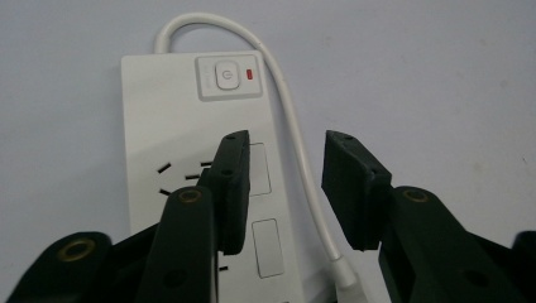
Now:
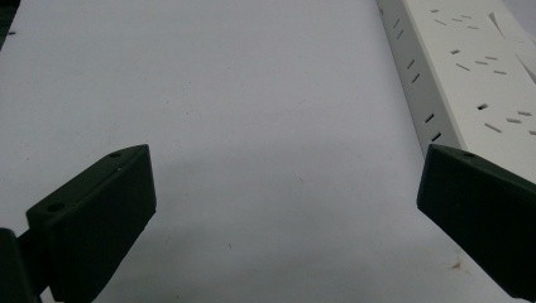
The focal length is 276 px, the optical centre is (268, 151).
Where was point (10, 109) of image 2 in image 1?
out of view
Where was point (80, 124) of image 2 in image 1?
out of view
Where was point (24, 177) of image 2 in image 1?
out of view
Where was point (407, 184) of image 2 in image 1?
out of view
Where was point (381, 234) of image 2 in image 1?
out of view
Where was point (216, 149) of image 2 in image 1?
out of view
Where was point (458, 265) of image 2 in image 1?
out of view
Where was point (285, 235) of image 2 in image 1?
out of view
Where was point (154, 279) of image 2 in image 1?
out of view
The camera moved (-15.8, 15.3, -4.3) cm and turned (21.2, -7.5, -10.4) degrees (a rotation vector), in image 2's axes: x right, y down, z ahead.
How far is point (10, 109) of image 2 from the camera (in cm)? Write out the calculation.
In image 1: out of view, so can't triangulate
Estimated depth ≈ 13.0 cm
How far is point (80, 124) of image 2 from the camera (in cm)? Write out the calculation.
In image 1: out of view, so can't triangulate
Estimated depth ≈ 13.1 cm
